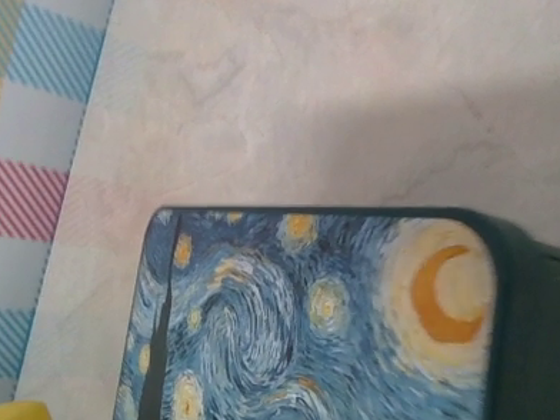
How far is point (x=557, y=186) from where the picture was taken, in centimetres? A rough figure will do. 17
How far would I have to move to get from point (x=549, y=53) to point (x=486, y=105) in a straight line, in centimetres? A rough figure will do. 3
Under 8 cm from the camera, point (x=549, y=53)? No
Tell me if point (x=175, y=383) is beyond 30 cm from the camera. No
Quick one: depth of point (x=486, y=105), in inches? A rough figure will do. 8
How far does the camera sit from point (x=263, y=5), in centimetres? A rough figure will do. 36
